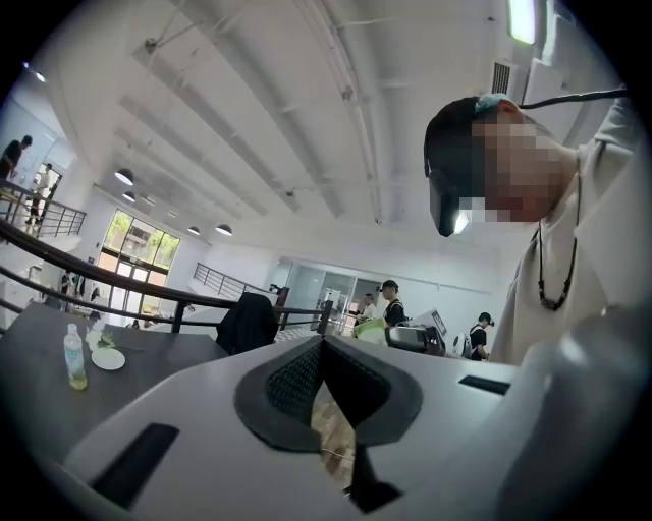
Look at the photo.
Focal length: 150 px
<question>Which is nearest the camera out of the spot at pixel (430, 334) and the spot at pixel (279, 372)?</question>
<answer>the spot at pixel (279, 372)</answer>
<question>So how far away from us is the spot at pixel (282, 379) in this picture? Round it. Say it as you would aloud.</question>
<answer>six centimetres</answer>
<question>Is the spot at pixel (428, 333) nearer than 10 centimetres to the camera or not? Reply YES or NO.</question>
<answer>NO</answer>
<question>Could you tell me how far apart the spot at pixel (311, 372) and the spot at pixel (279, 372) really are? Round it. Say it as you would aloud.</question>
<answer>four centimetres</answer>
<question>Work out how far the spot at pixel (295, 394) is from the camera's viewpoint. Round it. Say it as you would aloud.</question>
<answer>seven centimetres</answer>
